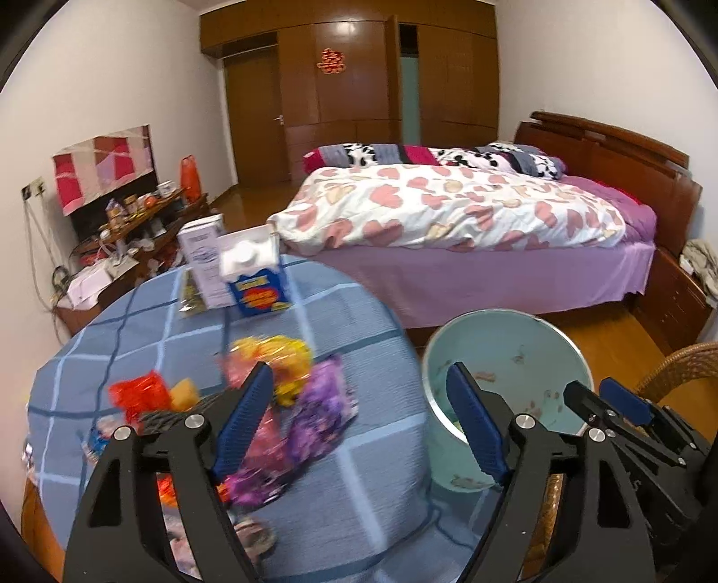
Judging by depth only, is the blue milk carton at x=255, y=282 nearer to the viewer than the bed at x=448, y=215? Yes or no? Yes
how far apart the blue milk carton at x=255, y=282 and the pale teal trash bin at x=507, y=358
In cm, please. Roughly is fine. 38 cm
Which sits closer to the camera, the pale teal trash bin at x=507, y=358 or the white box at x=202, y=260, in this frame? The white box
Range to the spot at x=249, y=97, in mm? 2854 mm
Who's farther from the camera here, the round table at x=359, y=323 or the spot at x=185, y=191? The spot at x=185, y=191
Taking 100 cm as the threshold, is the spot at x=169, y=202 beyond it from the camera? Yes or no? Yes
